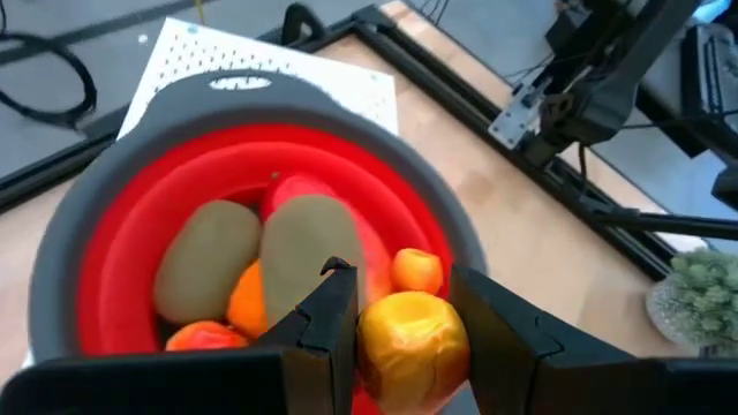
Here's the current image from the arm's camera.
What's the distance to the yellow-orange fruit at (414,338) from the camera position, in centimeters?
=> The depth is 8.4 cm.
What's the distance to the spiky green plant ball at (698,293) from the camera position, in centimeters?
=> The depth is 45.3 cm.
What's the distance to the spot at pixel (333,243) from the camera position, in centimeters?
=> The depth is 15.8 cm.
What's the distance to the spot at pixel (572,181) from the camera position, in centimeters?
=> The depth is 59.9 cm.
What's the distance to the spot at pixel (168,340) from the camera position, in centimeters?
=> The depth is 18.2 cm.
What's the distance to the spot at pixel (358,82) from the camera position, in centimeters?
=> The depth is 36.8 cm.
